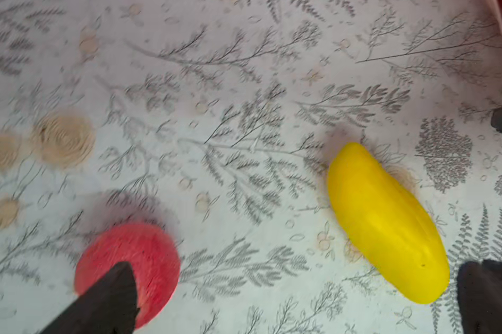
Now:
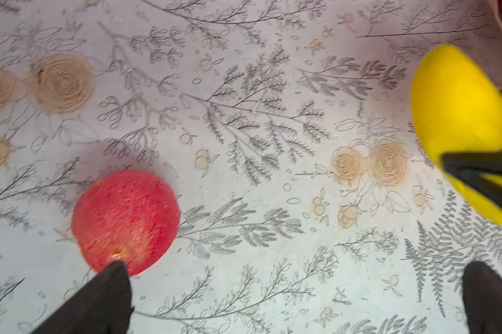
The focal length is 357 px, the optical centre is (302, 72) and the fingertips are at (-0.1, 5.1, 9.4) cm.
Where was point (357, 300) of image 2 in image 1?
out of view
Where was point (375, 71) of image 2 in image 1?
[377, 96]
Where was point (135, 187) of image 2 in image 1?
[135, 237]
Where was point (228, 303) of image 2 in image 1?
out of view
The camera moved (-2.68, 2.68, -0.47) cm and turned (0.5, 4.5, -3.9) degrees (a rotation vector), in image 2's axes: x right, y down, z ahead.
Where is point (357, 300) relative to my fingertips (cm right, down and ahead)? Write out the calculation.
Same point in image 1: out of view, so can't triangulate
Estimated depth ≈ 28.0 cm
Right of the camera ≈ 4.4 cm
Down from the camera ≈ 16.7 cm
Offset = (right, down, depth) − fingertips = (4.4, 16.7, 28.0) − (-0.1, 5.1, 9.4) = (4.5, 11.6, 18.6) cm
Would the fingertips close on that exact spot? no
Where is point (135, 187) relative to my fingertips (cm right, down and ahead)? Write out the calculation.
Same point in image 1: (135, 237)
Lens distortion: small, but non-square pixels can throw off triangulation
Estimated depth ≈ 20.6 cm
Right of the camera ≈ -9.6 cm
Down from the camera ≈ 6.2 cm
Offset = (right, down, depth) − fingertips = (-9.6, 6.2, 20.6) − (-0.1, 5.1, 9.4) = (-9.5, 1.1, 11.2) cm
Would the fingertips close on that exact spot? no
